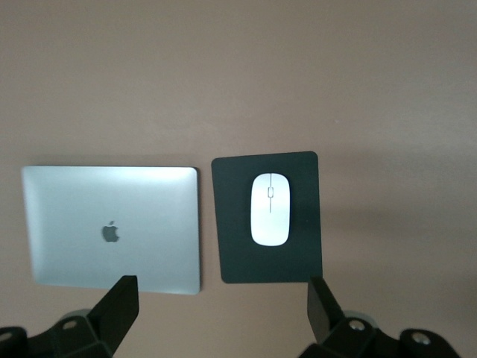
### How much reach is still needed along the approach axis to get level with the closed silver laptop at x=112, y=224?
About 31.2 centimeters along the axis.

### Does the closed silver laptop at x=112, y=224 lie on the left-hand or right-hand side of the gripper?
Left, no doubt.

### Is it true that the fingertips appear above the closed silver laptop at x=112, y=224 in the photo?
No.

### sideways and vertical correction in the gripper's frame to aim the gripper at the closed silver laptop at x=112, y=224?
You'd move 20.3 centimeters to the left and 3.6 centimeters down.

